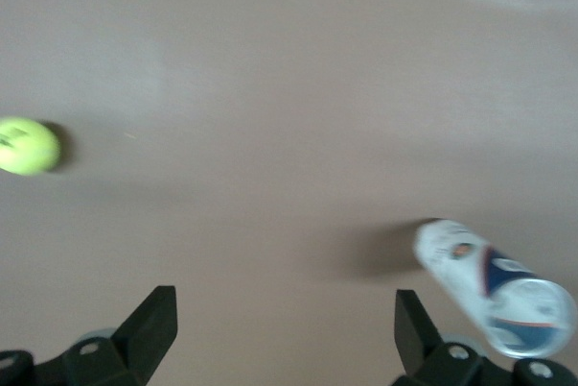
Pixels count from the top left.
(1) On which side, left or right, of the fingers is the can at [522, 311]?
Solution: right
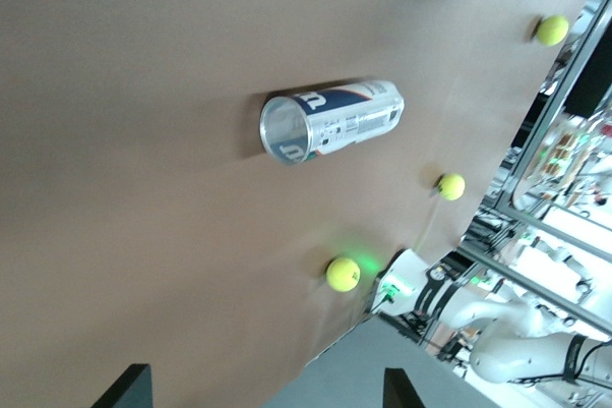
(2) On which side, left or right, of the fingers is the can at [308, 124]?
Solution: right
